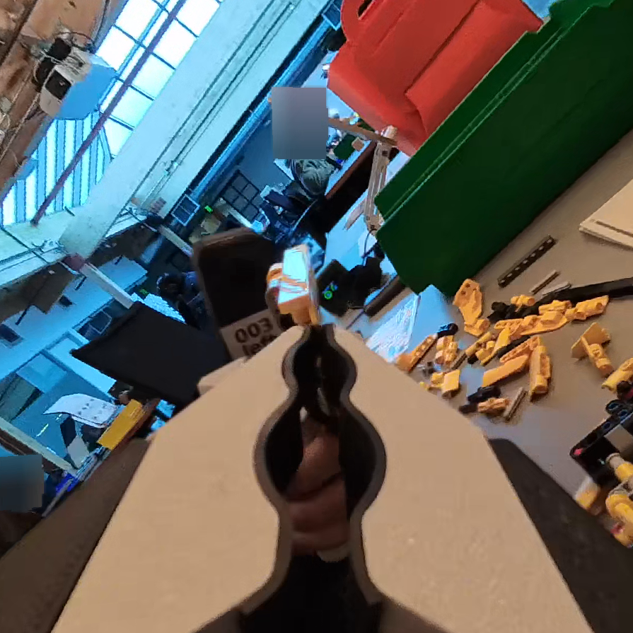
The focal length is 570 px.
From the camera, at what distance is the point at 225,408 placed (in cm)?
10.2

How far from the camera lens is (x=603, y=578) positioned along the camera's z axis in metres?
0.067

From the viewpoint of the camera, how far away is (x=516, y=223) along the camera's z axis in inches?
21.56

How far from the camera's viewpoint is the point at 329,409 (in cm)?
13.7

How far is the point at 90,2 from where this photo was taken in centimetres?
499.4

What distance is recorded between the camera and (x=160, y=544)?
0.241 feet

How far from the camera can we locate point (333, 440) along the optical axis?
0.277 meters

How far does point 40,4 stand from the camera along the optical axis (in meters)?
4.755
